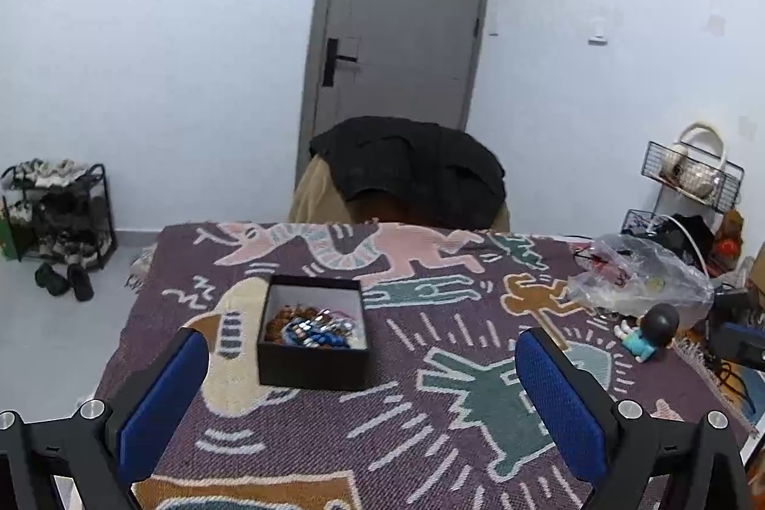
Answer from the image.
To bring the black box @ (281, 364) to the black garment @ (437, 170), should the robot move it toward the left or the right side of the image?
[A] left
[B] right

B

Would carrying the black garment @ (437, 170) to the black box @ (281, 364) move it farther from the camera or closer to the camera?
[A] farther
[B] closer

B

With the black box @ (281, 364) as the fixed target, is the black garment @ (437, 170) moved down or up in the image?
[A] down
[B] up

A

